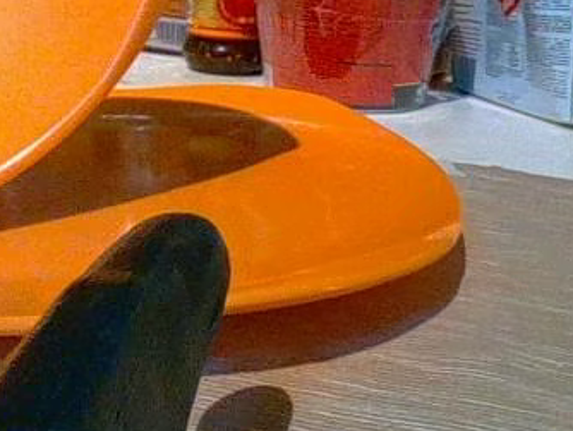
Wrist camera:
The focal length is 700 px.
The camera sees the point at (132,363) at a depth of 7 cm.
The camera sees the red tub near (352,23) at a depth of 37 cm.
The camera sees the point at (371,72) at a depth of 39 cm.
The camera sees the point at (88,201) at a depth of 20 cm.
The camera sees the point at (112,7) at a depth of 20 cm.
